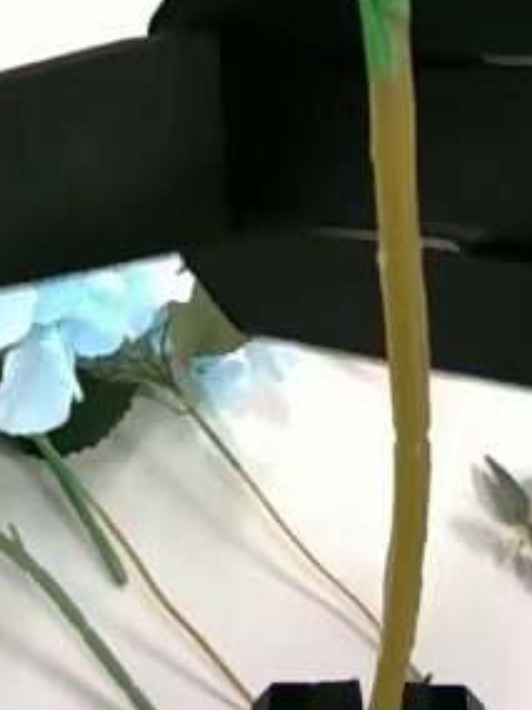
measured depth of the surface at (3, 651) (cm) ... 44
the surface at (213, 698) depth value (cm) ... 48
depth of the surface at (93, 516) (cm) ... 50
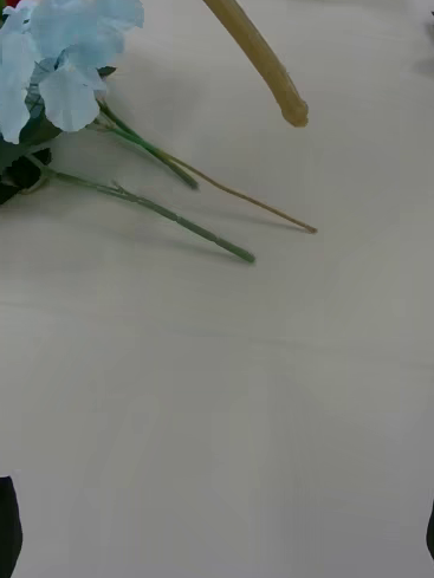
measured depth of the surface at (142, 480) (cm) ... 27
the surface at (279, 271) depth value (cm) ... 34
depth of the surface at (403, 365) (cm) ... 31
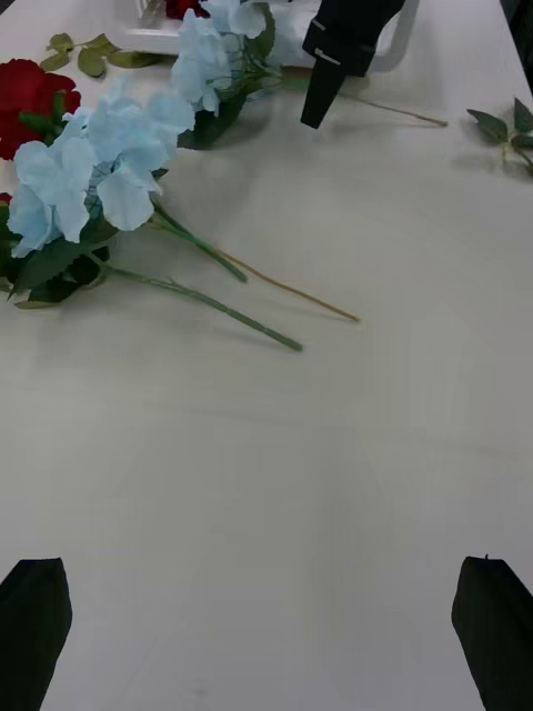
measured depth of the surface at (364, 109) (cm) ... 51
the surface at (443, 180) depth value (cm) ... 45
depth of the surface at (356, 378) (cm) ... 33
